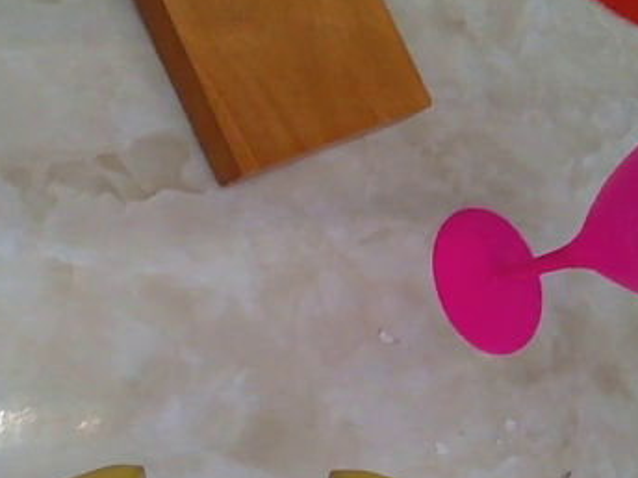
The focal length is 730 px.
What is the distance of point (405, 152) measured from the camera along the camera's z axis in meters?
0.368

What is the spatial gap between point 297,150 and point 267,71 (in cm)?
3.6

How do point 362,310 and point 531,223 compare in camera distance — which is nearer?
point 362,310

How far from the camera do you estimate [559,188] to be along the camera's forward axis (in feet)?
1.425

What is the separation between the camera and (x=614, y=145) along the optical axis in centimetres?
48.0

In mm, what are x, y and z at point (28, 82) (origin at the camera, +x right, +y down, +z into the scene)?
(-108, -59, 262)

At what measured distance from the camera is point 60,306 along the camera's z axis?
24.8cm

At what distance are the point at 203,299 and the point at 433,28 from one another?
21.4 cm

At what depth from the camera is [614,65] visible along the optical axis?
50.7cm

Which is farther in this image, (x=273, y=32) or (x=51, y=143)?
(x=273, y=32)

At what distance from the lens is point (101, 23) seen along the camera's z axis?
0.286 m

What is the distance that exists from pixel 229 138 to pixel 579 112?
0.883 ft

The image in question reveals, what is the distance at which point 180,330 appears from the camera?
10.73 inches

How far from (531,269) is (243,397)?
0.527 ft

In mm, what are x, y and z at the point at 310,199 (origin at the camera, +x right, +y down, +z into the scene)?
(-4, -18, 326)

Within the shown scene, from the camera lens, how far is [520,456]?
1.180 ft

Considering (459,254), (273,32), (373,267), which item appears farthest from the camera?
(459,254)

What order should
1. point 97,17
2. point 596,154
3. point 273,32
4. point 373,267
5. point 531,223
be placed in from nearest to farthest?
point 97,17, point 273,32, point 373,267, point 531,223, point 596,154

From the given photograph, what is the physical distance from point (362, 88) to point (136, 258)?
132 millimetres

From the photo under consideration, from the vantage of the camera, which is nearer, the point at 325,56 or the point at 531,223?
the point at 325,56

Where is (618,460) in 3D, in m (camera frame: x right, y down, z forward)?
(0.156, 0.116, 0.401)

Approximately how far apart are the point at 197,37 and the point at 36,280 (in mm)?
115

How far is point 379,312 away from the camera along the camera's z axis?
1.089 feet
